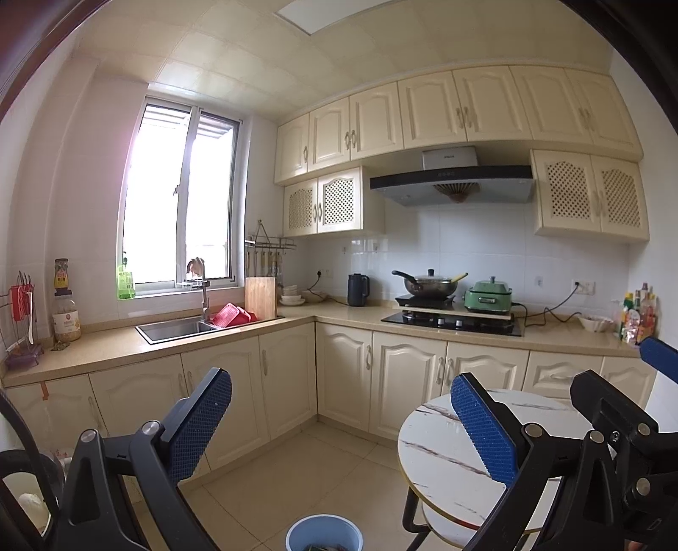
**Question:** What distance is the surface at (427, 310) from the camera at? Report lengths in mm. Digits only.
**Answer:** 1374

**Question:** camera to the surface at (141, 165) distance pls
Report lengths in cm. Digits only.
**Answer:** 126.1

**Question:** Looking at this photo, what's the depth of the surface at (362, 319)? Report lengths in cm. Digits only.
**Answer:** 157.9

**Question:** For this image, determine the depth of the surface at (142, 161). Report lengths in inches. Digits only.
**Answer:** 49.6

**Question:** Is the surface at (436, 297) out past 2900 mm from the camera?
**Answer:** No

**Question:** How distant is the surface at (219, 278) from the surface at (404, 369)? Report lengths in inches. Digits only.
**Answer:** 53.6

